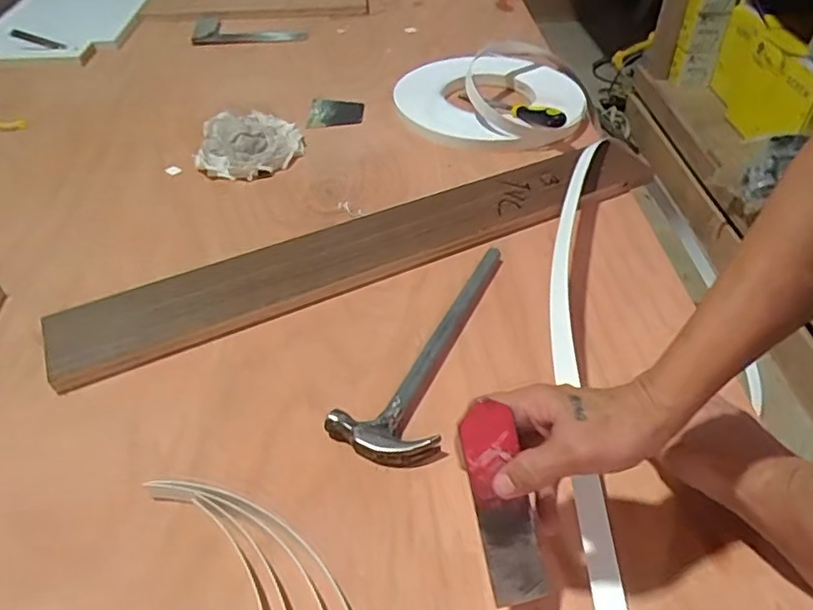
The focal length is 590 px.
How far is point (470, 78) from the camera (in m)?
0.971
